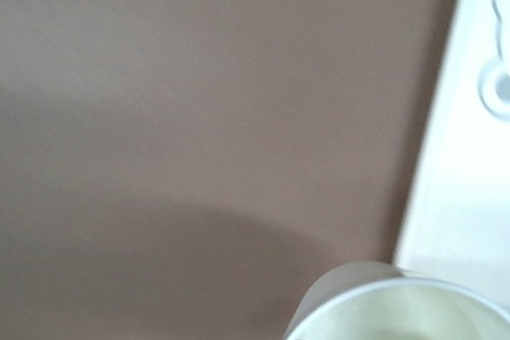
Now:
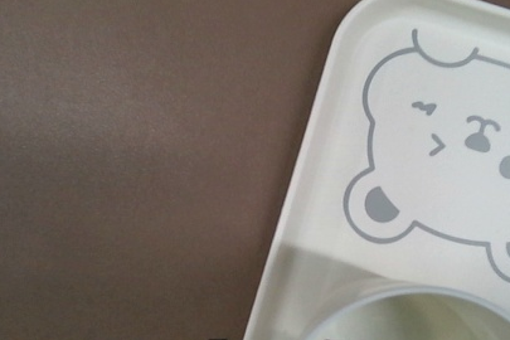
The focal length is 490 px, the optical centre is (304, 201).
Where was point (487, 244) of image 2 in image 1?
out of view
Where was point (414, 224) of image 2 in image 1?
out of view
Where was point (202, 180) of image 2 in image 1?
[359, 79]
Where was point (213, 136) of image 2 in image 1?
[366, 41]
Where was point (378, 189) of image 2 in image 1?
[505, 75]
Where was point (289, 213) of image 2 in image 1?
[437, 100]
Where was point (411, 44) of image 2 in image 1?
out of view
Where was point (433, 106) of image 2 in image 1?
out of view
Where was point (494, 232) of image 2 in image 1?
out of view
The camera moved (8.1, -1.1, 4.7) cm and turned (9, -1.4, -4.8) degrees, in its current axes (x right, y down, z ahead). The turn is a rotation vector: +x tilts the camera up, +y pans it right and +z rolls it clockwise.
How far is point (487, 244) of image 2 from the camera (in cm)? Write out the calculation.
Same point in image 1: out of view, so can't triangulate
Depth ~ 20.2 cm
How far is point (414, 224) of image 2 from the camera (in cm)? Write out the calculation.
Same point in image 1: out of view, so can't triangulate
Depth ~ 20.3 cm
